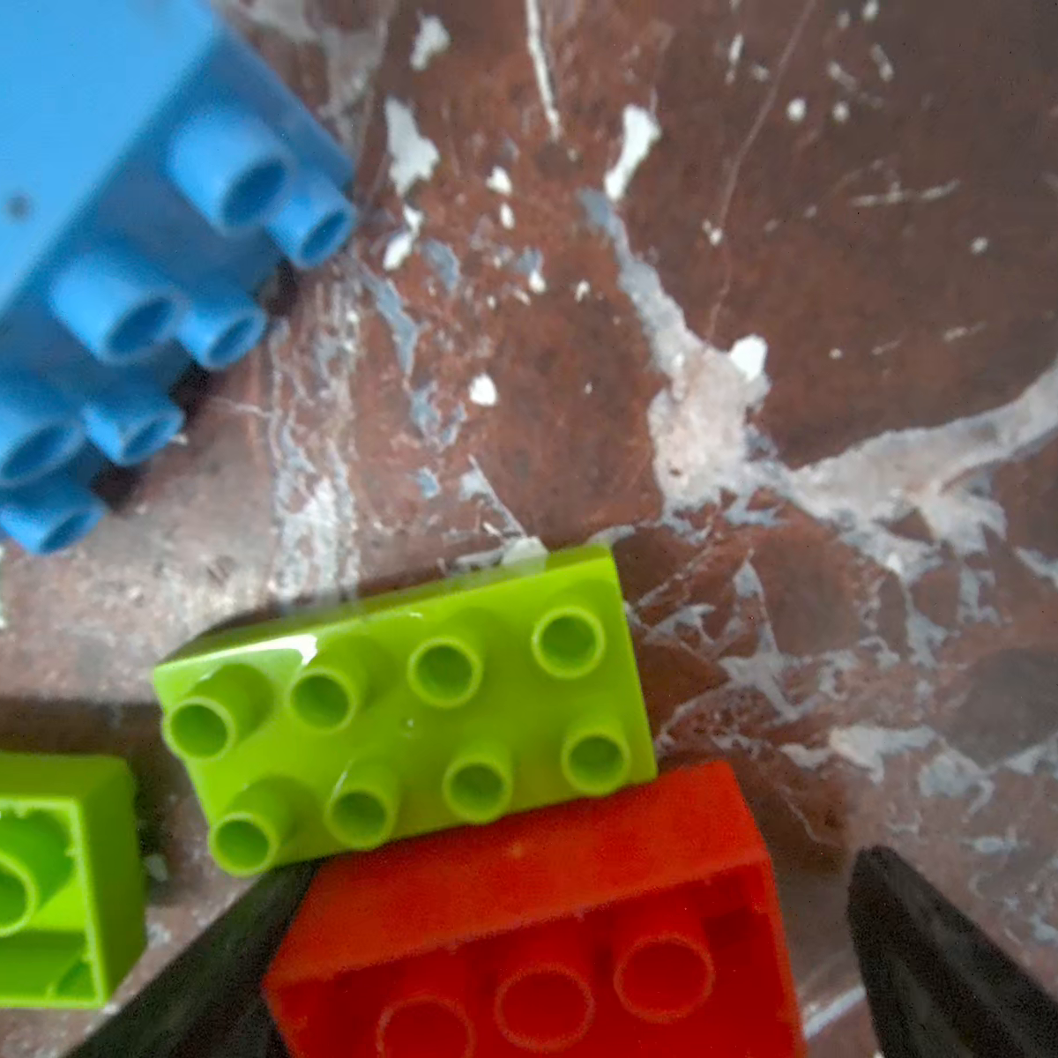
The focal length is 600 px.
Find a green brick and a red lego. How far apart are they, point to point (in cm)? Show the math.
Green brick: at (432, 707), depth ≈ 8.0 cm
Red lego: at (579, 931), depth ≈ 7.7 cm
Difference in the image plane ≈ 3.3 cm
Depth difference = 8.0 − 7.7 = 0.3 cm
Distance = √(difference in the image plane² + depth difference²) = √(3.3² + 0.3²) = 3.3 cm
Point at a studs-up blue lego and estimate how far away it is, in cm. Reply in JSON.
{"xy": [44, 182], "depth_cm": 4.7}
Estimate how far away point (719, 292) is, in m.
0.080
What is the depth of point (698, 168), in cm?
7.7
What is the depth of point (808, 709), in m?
0.094
